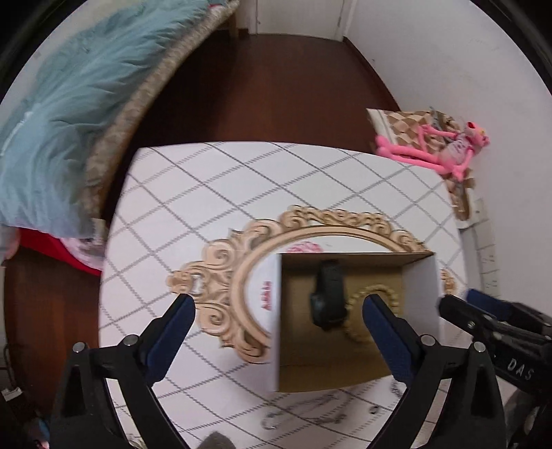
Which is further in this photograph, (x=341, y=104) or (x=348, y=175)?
(x=341, y=104)

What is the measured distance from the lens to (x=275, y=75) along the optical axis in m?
1.07

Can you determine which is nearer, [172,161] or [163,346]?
[163,346]

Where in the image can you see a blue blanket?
[69, 104]

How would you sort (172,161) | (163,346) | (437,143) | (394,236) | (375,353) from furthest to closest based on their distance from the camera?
(437,143) → (172,161) → (394,236) → (375,353) → (163,346)

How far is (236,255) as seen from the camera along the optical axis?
24.7 centimetres

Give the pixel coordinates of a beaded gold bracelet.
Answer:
[359,332]

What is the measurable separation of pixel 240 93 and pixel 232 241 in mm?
1093

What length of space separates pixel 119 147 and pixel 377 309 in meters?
0.55

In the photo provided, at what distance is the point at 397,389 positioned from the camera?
0.643ft

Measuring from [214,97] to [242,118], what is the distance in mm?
274

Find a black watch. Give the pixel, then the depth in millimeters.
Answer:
[328,294], 185 millimeters

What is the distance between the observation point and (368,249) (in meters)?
0.26

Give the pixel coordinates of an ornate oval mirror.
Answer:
[221,273]

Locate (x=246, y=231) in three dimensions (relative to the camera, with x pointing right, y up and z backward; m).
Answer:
(-0.038, 0.004, -0.257)

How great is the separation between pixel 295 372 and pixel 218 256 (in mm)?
159

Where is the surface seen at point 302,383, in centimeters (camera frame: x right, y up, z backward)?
(2.3, -13.3, -15.5)

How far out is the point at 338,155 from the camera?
30.3 centimetres

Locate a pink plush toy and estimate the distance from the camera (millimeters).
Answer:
(445,149), 547 millimeters

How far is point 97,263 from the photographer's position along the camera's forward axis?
33.4 cm

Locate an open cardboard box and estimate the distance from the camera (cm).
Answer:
[419,294], 20.5 cm

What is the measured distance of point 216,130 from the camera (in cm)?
87.9

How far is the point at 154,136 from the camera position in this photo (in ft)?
2.81
